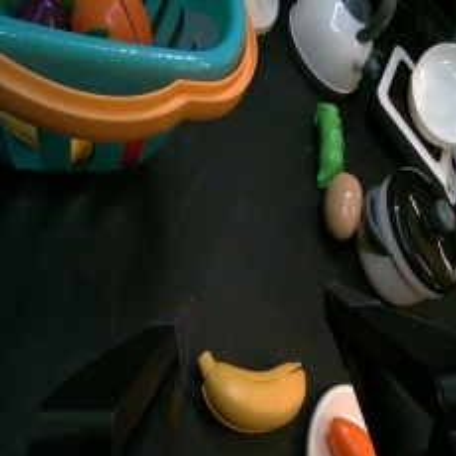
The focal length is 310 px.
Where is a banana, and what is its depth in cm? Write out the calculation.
Location: (254, 391)
Edge pixels: (203, 389), (304, 401)
Span in pixels = sqrt((304 - 203)**2 + (401 - 389)**2) = 102 px
Physical span ~ 10.2 cm
Distance = focal length * physical span / span in pixels = 310 * 10.2 / 102 = 31.0 cm
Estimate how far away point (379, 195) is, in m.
0.435
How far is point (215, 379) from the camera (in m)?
0.280
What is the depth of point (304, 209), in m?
0.433
